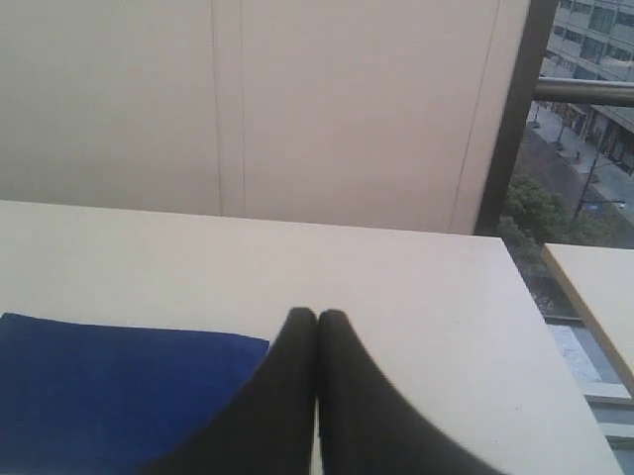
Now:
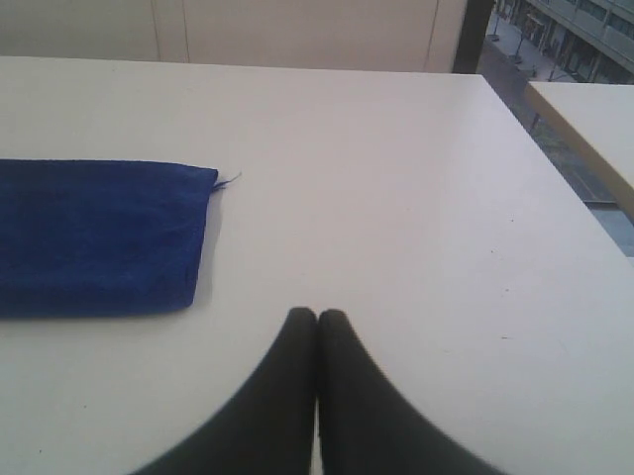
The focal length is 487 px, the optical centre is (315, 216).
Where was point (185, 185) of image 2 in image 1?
[243, 358]
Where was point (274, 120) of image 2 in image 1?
[316, 283]
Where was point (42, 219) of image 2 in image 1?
[132, 390]
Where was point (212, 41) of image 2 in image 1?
[266, 185]
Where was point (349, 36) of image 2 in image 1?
[384, 182]
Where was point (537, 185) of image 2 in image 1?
[542, 367]
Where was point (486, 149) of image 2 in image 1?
[499, 324]
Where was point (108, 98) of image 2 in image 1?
[181, 256]
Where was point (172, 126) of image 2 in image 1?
[233, 288]
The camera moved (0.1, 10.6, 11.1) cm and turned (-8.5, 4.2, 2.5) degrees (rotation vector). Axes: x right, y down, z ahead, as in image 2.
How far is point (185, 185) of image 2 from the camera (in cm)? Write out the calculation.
Match in image 1: (243, 358)
Lens distortion: small
Corrected for the turn = (243, 358) rotated by (8.5, -4.2, -2.5) degrees = (214, 287)
Disparity in y = 287 − 185 = 102 px
Pixels from centre = 287 − 216 = 71 px
Depth = (focal length × move down − pixels from centre × move ahead) / disparity = (487 × 10.6 − 71 × 11.1) / 102 = (5162.2 − 788.1) / 102 = 4374.1 / 102 = 42.9 cm
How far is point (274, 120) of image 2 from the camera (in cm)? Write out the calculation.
Match in image 1: (316, 283)
Lens distortion: small
Corrected for the turn = (316, 283) rotated by (8.5, -4.2, -2.5) degrees = (282, 211)
Disparity in y = 211 − 120 = 91 px
Pixels from centre = 211 − 216 = -5 px
Depth = (focal length × move down − pixels from centre × move ahead) / disparity = (487 × 10.6 − (-5) × 11.1) / 91 = (5162.2 − (-55.5)) / 91 = 5217.7 / 91 = 57.3 cm
